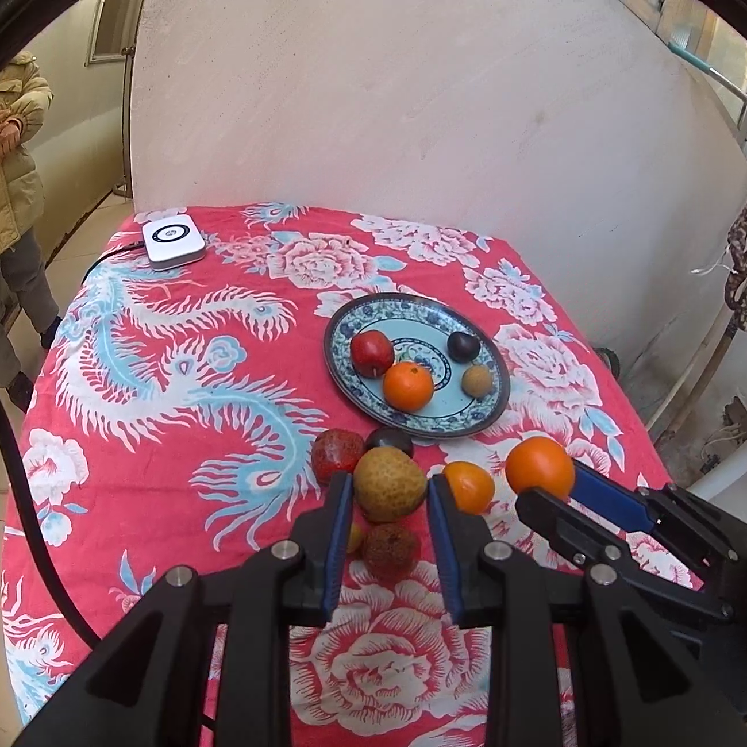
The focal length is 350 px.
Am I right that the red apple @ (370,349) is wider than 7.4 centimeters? No.
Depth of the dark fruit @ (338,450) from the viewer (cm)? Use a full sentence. The range from the camera to the dark fruit @ (338,450) is 18.3 centimeters.
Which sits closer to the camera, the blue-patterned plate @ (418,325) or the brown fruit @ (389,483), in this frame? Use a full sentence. Weighing the blue-patterned plate @ (418,325) against the brown fruit @ (389,483) for camera distance, the nearer is the brown fruit.
